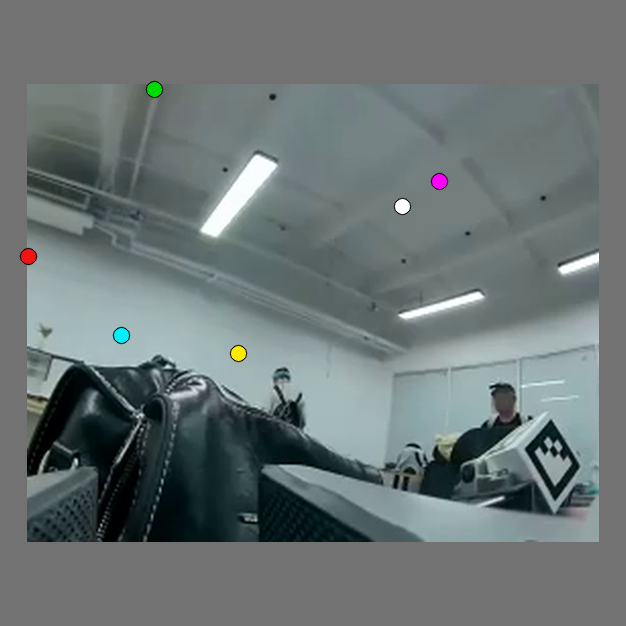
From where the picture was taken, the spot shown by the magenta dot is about 3.54 metres away.
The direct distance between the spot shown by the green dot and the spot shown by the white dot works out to 3.11 metres.
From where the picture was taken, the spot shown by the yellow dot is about 4.45 metres away.
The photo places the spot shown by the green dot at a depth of 2.07 metres.
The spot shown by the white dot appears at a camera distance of 3.99 metres.
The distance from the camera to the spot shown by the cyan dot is 3.42 metres.
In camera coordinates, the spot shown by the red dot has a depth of 2.78 metres.
